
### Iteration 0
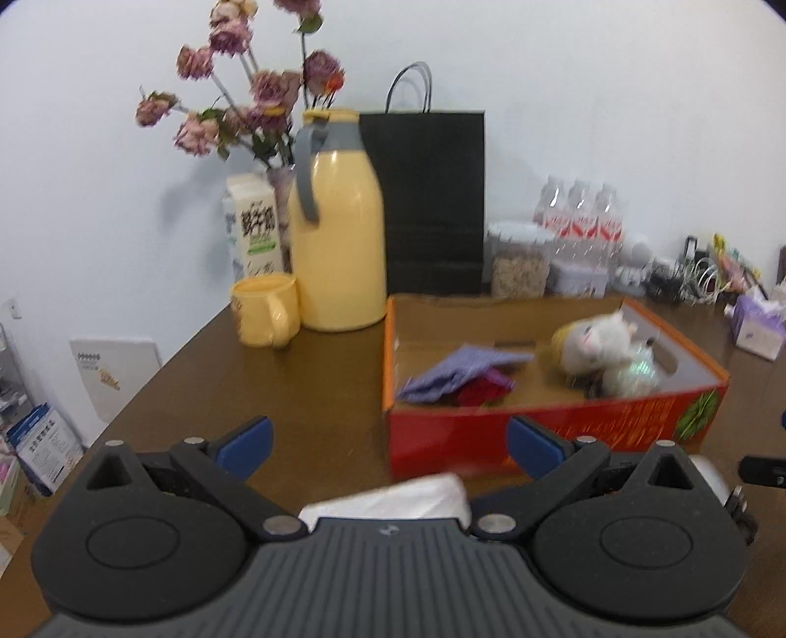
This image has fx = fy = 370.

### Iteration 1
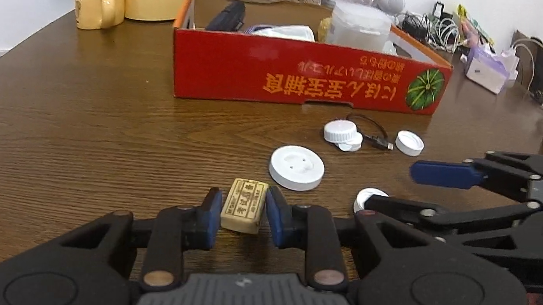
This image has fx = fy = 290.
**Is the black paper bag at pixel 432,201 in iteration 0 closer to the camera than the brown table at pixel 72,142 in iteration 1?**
no

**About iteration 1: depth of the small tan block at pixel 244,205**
14.6 centimetres

